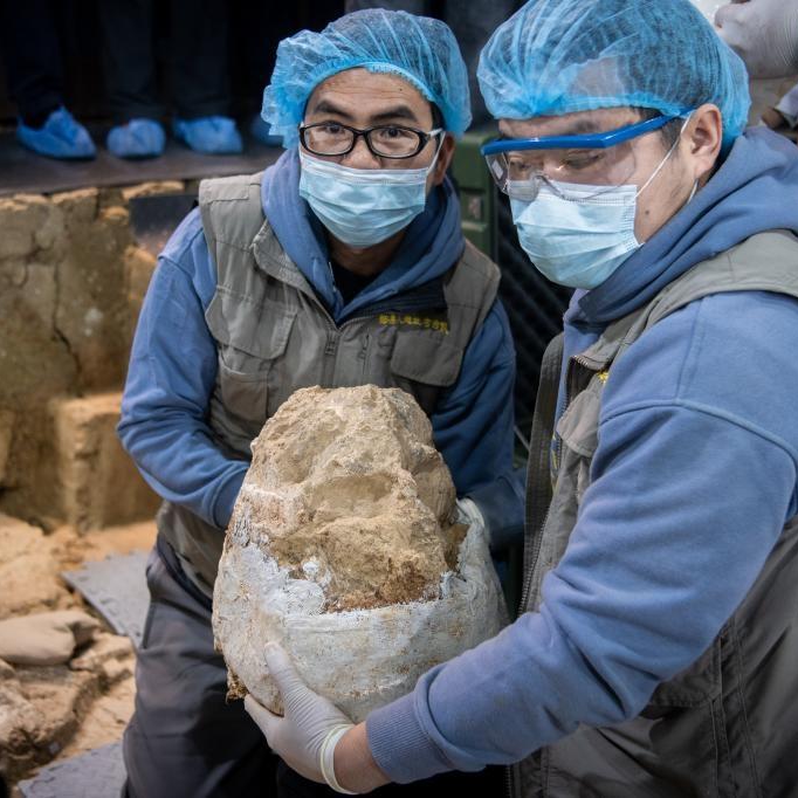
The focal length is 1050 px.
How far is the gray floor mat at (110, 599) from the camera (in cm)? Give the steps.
Endpoints: (135, 551), (135, 648)
True size: about 32.7 cm
Size in the image = 648 - 551 = 97 px
Depth = focal length * true size / size in the image = 1050 * 32.7 / 97 = 354.0 cm
